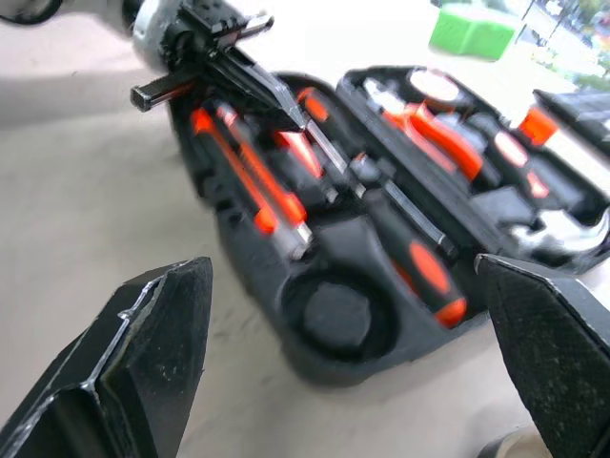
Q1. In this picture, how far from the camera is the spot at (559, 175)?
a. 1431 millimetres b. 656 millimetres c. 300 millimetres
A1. c.

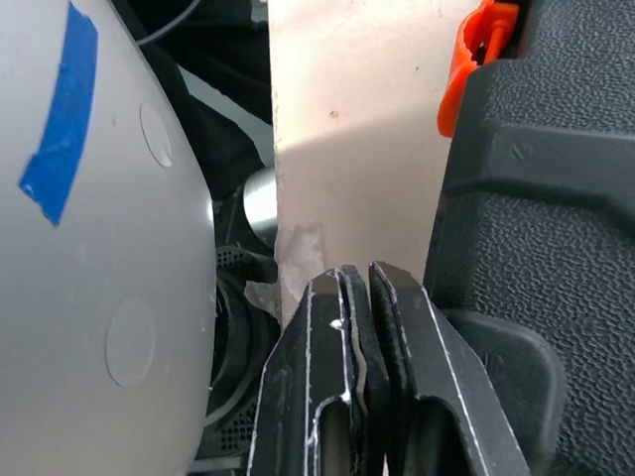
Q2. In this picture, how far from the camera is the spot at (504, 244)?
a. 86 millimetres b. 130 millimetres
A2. a.

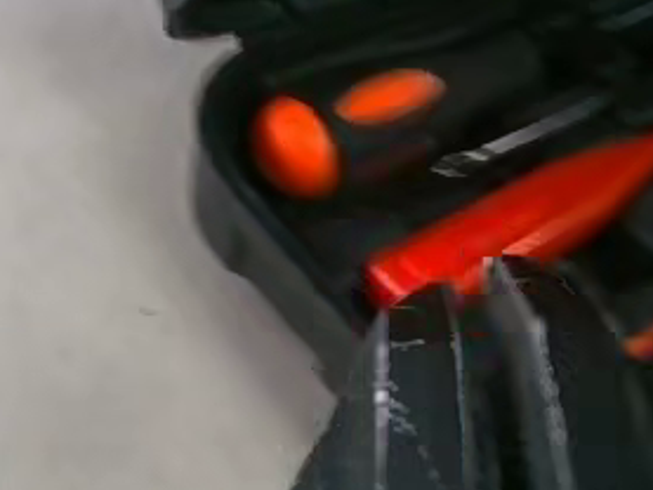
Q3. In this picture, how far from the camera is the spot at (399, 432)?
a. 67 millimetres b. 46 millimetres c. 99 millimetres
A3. a.

